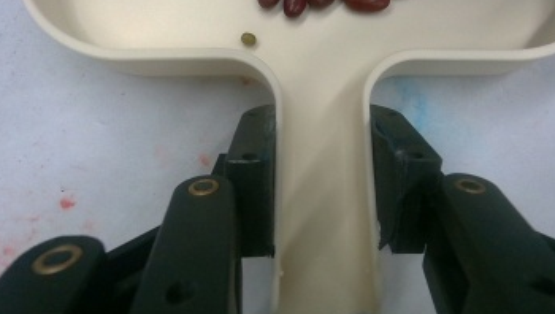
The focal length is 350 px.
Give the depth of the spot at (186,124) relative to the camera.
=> 11.5 cm
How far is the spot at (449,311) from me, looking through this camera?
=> 5.8 cm
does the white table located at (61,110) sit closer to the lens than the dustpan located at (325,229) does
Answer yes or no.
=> No
